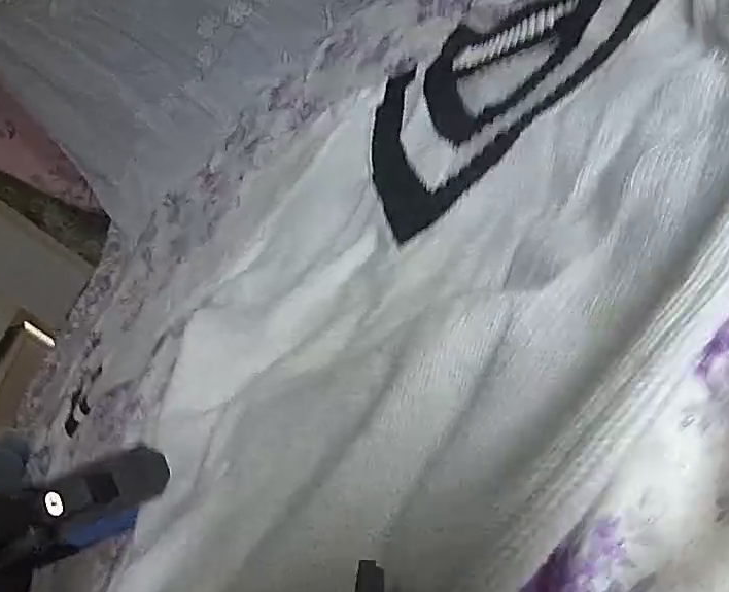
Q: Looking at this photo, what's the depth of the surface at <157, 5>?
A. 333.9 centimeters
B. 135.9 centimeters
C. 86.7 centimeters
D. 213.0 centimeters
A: C
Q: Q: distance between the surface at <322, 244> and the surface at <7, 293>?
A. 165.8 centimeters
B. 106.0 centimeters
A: A
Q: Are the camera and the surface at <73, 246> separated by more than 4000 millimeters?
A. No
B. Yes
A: A
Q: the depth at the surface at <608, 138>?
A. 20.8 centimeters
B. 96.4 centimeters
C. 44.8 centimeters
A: A
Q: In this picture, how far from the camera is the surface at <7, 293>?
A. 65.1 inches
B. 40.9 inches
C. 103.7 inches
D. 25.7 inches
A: A
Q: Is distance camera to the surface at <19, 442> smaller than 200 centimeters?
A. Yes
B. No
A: A
